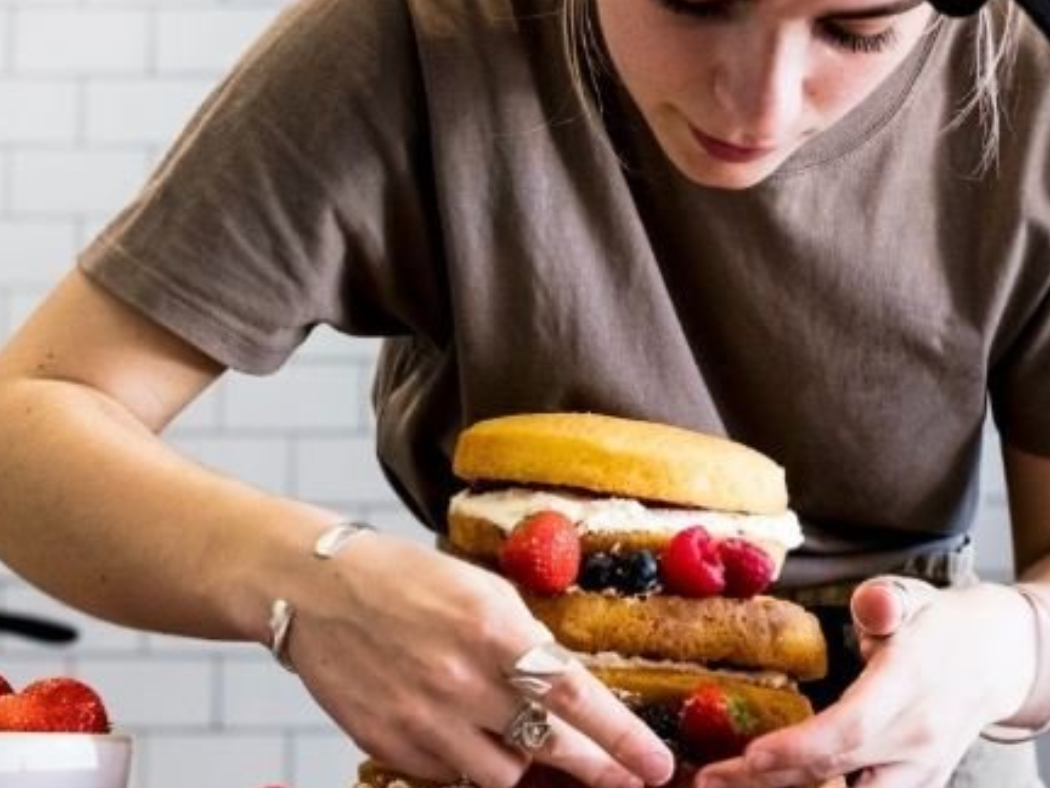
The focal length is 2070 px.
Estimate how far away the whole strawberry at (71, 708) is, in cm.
105.5
